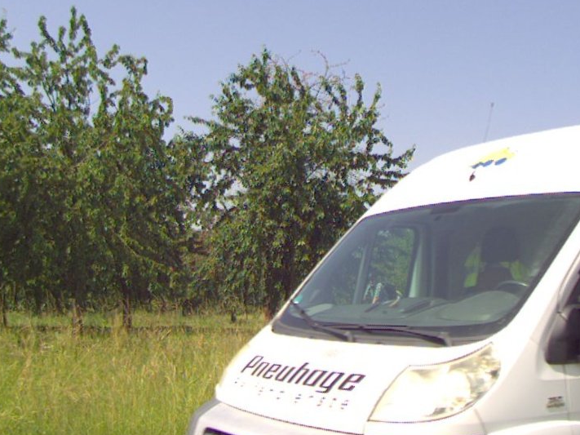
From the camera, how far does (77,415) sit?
27.7ft

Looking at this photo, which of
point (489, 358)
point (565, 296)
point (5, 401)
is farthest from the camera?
point (5, 401)

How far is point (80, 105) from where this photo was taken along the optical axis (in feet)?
65.6

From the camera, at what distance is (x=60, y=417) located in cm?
838

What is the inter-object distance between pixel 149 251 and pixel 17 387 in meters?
10.6

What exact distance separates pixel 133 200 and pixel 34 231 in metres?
2.98

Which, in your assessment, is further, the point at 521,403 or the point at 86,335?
the point at 86,335

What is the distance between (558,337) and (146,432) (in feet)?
16.8

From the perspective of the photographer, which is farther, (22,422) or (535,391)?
(22,422)

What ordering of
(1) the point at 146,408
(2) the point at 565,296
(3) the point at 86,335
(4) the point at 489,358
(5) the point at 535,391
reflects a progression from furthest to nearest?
1. (3) the point at 86,335
2. (1) the point at 146,408
3. (2) the point at 565,296
4. (4) the point at 489,358
5. (5) the point at 535,391

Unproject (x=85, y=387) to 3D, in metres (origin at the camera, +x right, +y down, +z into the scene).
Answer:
(-2.27, 1.80, 8.65)

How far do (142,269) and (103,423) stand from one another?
10.7m

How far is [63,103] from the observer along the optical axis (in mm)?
19232

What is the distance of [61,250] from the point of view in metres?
17.3

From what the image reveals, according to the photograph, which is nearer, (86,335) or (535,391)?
(535,391)

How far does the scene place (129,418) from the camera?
28.4 feet

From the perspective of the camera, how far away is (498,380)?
4.32 meters

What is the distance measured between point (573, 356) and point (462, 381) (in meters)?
0.62

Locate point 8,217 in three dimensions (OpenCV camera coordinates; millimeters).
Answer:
(-5755, 0, 16125)

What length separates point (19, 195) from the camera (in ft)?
52.4

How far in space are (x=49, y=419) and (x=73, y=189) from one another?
10743 millimetres

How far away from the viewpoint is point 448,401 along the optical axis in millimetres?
4504

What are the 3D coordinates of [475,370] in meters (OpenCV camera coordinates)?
(1.02, 0.82, 4.47)
